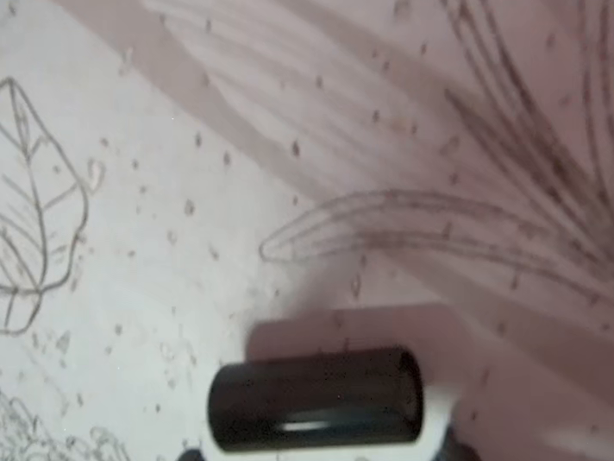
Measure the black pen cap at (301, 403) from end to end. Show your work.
Real span ≈ 3.6 cm
Edges: (206, 412), (424, 392)
Span in pixels = sqrt((424 - 206)^2 + (412 - 392)^2) = 219 px
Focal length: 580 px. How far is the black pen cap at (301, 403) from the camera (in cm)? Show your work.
Distance = focal length * real span / span in pixels = 580 * 3.6 / 219 = 9.5 cm
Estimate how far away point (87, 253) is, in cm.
11.5
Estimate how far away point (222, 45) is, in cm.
9.0
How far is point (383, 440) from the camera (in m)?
0.09
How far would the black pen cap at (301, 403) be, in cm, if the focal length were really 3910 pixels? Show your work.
Distance = focal length * real span / span in pixels = 3910 * 3.6 / 219 = 64.3 cm
